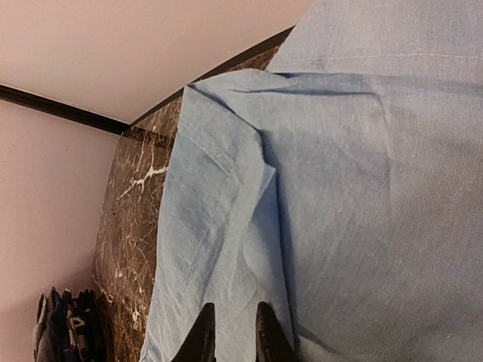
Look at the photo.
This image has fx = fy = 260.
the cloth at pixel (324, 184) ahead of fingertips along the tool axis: 0.026 meters
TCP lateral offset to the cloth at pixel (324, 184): 0.035 meters right
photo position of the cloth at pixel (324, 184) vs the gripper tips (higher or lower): higher
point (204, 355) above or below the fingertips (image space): below
